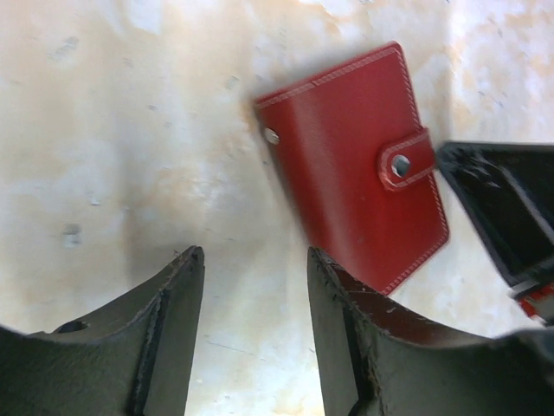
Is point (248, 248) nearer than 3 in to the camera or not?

nope

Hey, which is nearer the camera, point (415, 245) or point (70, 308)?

point (70, 308)

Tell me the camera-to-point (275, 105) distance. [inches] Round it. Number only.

6

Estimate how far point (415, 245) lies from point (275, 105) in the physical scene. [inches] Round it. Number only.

4

